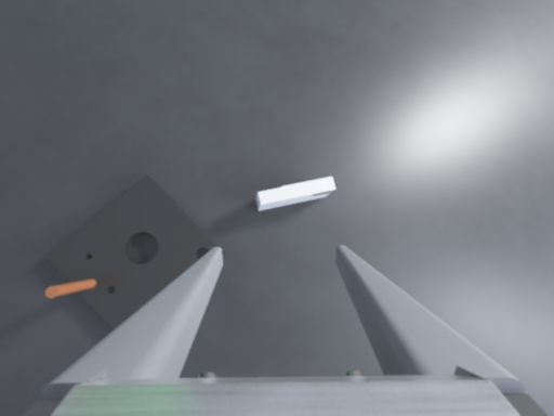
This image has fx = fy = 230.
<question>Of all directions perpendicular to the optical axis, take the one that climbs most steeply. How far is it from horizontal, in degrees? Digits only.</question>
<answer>12</answer>
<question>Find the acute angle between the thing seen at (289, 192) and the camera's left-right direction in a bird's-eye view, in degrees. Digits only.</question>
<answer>13</answer>
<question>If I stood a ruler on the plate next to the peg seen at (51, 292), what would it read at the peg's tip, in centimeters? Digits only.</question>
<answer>4.3</answer>
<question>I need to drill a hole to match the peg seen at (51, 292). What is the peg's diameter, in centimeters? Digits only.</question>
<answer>0.8</answer>
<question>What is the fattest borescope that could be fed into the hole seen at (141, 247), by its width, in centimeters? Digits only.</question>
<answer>3.0</answer>
